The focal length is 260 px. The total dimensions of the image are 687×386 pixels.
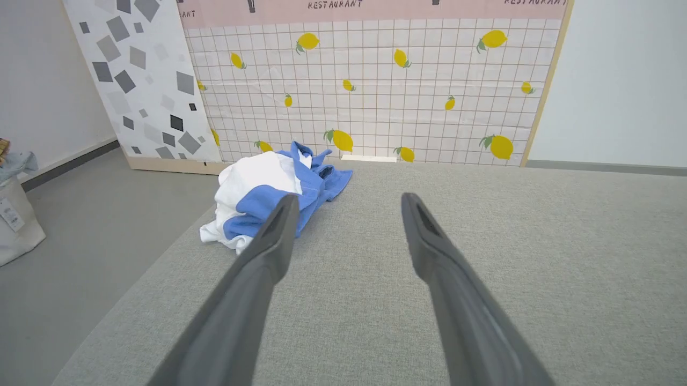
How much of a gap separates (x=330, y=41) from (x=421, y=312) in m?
0.876

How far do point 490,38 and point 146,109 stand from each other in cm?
136.8

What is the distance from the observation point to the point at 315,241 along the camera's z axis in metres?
0.331

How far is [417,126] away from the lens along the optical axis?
0.969 meters

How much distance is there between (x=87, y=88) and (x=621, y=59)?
246.4cm

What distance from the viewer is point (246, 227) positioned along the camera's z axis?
1.012 feet

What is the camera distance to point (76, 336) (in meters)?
0.625

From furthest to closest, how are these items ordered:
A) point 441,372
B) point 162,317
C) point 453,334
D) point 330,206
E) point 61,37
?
point 61,37 > point 330,206 > point 162,317 > point 441,372 > point 453,334

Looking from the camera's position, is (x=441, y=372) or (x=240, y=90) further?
(x=240, y=90)

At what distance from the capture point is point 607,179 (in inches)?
16.95

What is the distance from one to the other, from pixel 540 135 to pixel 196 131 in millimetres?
1462

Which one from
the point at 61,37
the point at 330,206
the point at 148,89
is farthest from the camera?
the point at 61,37

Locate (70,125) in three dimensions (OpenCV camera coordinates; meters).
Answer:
(-1.466, -0.312, 1.359)

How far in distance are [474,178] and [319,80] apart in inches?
27.16

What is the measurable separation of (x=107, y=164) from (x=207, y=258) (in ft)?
5.369

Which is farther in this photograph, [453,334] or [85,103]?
[85,103]

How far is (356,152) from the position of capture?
42.10 inches

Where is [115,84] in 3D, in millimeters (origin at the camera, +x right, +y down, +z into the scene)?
(-973, -426, 1101)

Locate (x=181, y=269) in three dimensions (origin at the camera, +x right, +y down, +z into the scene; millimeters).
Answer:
(-198, 108, 321)

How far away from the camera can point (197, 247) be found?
351 millimetres

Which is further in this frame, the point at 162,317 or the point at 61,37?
the point at 61,37

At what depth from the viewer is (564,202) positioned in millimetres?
367

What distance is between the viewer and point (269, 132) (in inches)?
43.07
